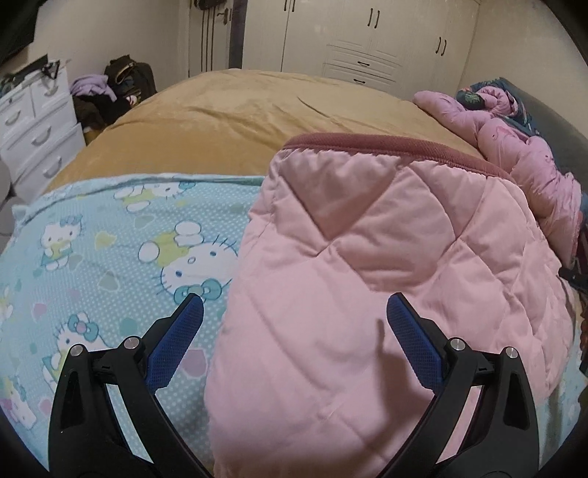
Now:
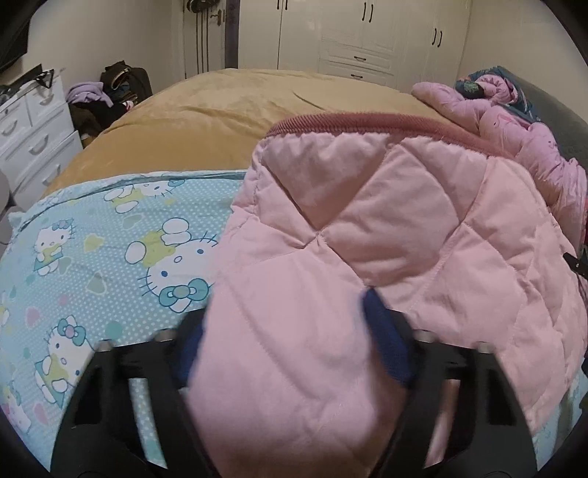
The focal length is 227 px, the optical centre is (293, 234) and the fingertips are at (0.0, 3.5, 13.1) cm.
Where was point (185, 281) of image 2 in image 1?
[198, 281]
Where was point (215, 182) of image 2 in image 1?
[225, 186]
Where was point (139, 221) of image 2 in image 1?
[151, 221]
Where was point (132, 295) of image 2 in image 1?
[147, 293]
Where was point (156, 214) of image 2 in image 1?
[168, 215]
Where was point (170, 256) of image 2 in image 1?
[183, 257]
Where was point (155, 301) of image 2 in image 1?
[170, 299]
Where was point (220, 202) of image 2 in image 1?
[231, 207]
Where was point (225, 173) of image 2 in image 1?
[235, 179]
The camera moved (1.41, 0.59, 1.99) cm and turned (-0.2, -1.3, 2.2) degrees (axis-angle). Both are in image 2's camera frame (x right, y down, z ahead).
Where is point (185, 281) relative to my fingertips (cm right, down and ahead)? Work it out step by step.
Match in image 1: (198, 281)
Lens distortion: too large to triangulate
Depth ≈ 19.6 cm
Right of the camera ≈ -10.4 cm
Down from the camera ≈ 4.5 cm
Offset = (right, down, depth) - fingertips = (-10.4, 4.5, 19.6) - (0.0, 3.5, 13.1) = (-10.4, 1.0, 6.5) cm
If I closed now, would that point be between the fingertips? no
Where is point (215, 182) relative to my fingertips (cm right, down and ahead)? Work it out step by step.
Match in image 1: (225, 186)
Lens distortion: too large to triangulate
Depth ≈ 29.1 cm
Right of the camera ≈ -10.8 cm
Down from the camera ≈ -7.1 cm
Offset = (right, down, depth) - fingertips = (-10.8, -7.1, 29.1) - (0.0, 3.5, 13.1) = (-10.8, -10.6, 16.0) cm
If I closed now, would that point be between the fingertips? no
